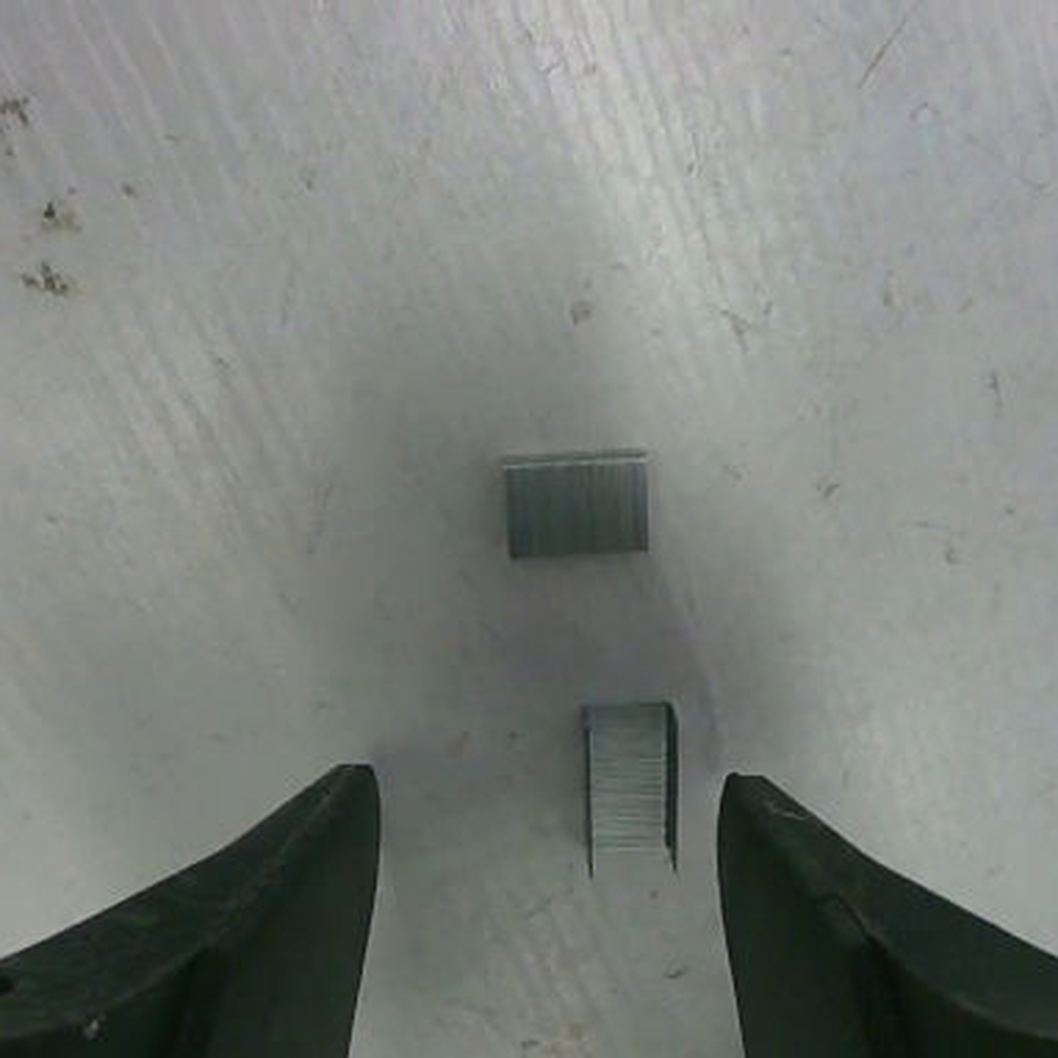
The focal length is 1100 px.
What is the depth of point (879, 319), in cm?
13.8
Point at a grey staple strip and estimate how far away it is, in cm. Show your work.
Position in the image: (569, 499)
Edge pixels: (507, 508), (645, 500)
Apparent span = √((645 − 507)² + (508 − 500)²) = 138 px
Actual span ≈ 1.8 cm
Distance = focal length × actual span / apparent span = 1100 × 1.8 / 138 = 14.3 cm
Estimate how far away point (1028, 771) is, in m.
0.16
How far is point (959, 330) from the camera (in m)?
0.14
